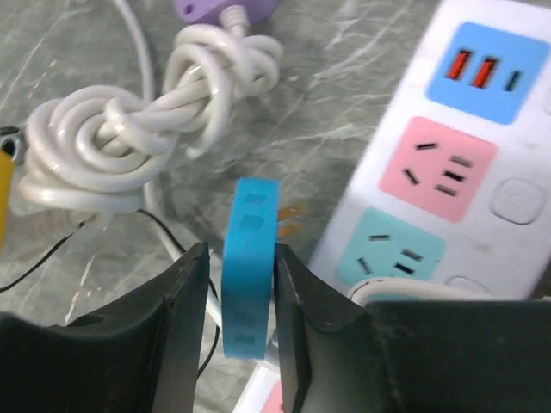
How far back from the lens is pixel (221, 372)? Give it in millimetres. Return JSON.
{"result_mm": 205}

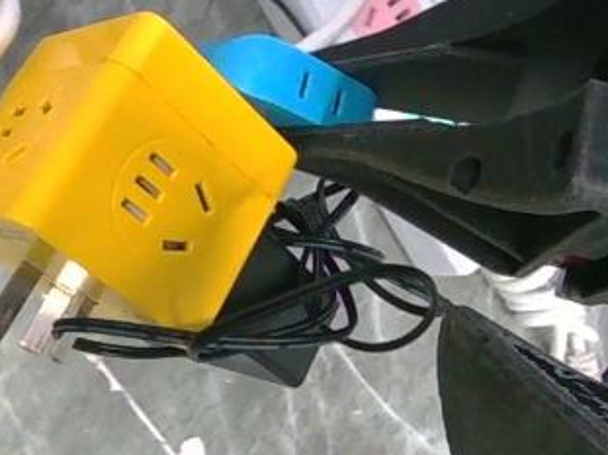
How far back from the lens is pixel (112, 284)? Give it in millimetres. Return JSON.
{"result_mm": 184}

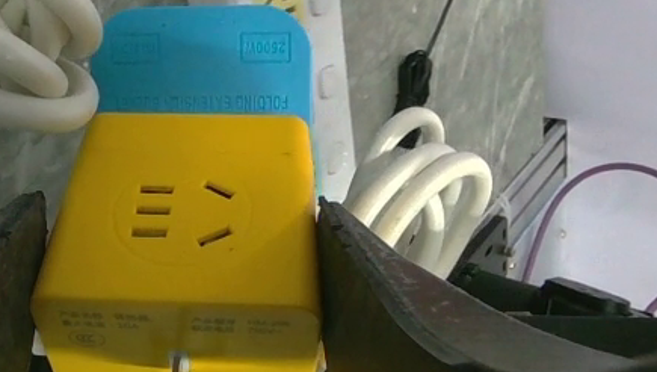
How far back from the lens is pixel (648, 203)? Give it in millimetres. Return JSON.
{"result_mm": 774}

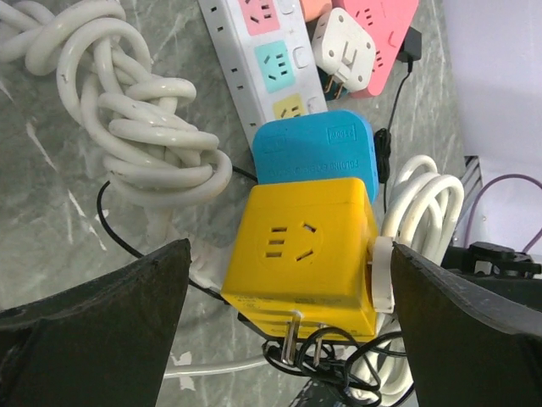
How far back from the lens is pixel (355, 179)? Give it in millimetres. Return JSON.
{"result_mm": 165}

